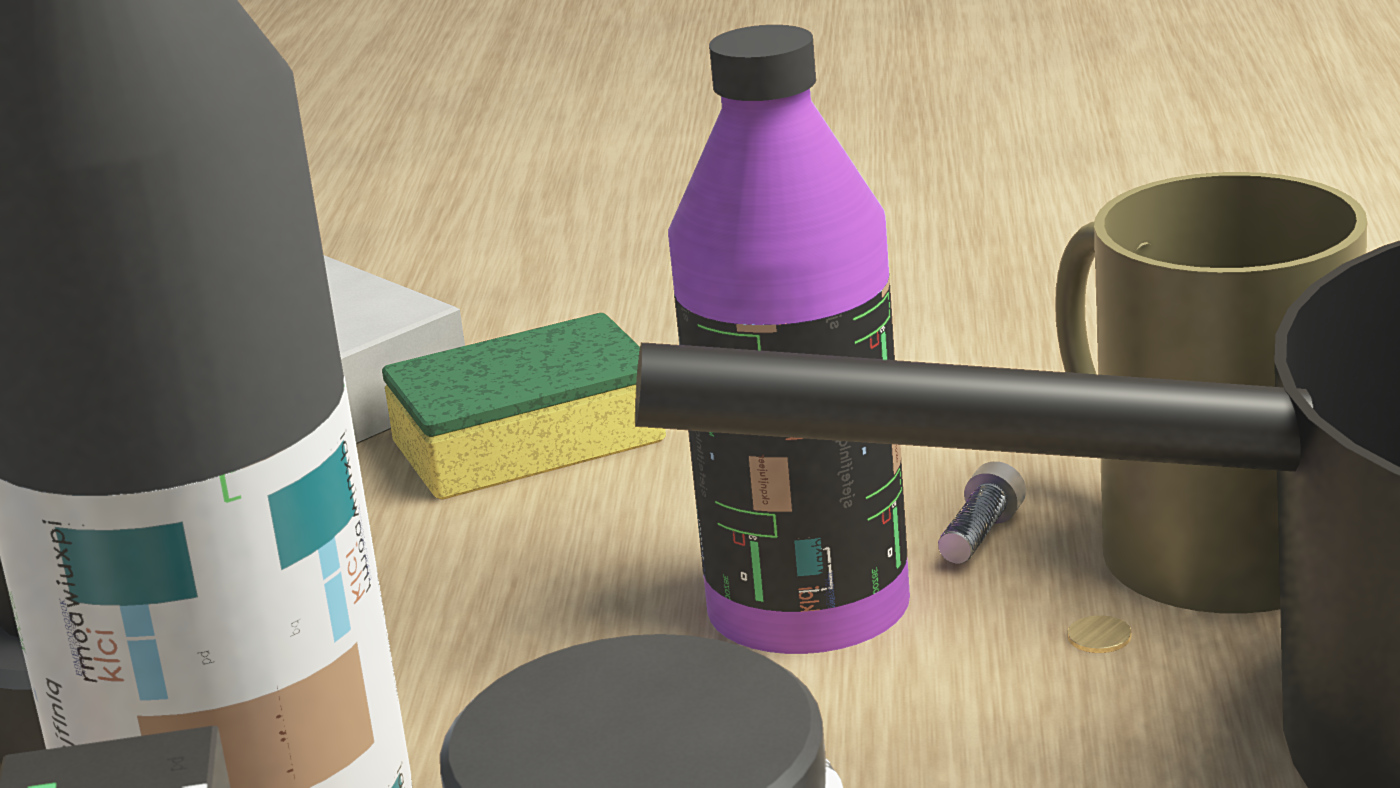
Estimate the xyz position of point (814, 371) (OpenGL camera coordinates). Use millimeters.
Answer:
(29, 6, -637)

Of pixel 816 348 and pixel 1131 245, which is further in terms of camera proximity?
pixel 1131 245

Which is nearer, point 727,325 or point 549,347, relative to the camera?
point 727,325

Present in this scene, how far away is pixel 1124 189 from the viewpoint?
1.099 m

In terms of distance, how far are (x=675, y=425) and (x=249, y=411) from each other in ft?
0.385

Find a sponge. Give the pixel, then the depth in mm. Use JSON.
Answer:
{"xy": [517, 405], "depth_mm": 887}

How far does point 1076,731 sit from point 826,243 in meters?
0.157

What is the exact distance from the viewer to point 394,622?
81.7cm

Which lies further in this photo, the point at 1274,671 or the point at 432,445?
the point at 432,445

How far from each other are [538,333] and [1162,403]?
0.345 m

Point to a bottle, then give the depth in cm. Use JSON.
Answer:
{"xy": [789, 287], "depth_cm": 72.4}

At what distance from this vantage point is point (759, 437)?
29.37 inches

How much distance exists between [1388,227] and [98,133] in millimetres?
645

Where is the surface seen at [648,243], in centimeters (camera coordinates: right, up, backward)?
(-2.2, 6.5, -109.3)

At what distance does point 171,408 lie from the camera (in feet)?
1.839

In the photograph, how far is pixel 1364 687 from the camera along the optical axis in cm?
64.3

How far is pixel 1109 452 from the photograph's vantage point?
0.646 metres

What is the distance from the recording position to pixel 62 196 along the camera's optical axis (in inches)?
21.13

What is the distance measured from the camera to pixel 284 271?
0.570 meters
